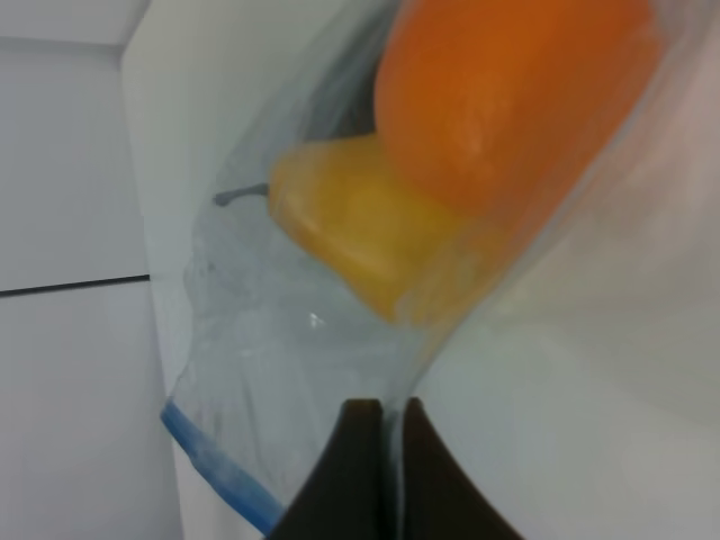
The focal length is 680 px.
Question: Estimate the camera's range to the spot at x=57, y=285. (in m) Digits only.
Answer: 0.697

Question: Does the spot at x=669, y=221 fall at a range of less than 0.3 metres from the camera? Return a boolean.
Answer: True

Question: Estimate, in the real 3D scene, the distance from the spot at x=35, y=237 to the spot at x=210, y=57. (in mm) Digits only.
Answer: 308

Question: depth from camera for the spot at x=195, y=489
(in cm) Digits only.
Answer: 67.4

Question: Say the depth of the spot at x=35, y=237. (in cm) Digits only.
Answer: 68.6

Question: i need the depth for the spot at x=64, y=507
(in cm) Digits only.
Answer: 70.1

